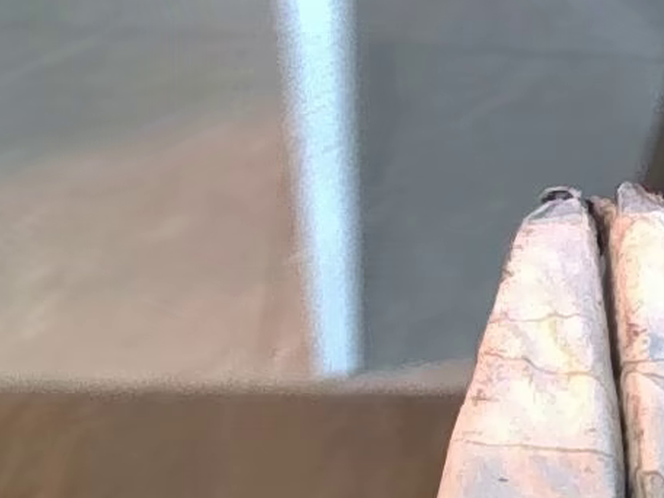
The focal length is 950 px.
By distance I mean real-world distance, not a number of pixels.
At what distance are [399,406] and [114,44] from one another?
0.74 metres

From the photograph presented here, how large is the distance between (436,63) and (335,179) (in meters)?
0.66

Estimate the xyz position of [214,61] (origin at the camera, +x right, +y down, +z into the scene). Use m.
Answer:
(-0.160, -0.269, 1.428)

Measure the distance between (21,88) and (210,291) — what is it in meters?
0.46

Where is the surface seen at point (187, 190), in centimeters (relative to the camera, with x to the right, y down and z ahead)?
(-17.4, -7.3, 124.9)

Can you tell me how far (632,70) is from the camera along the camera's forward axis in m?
1.41

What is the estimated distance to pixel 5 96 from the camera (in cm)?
137.7

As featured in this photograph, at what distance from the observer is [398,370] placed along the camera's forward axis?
41.44 inches

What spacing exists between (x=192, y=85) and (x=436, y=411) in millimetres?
629

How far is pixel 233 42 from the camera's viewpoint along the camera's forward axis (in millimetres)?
1460

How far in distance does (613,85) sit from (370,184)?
1.400 ft

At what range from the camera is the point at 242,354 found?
1.07 m

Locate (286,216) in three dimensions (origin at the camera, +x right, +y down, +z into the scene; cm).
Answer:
(-5.1, -4.0, 121.5)

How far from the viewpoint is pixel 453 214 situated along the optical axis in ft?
3.99

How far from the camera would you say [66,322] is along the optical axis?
110.9 cm

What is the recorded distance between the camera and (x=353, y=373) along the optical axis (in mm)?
1051

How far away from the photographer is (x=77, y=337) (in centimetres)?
109.5

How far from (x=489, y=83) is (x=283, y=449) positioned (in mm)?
666
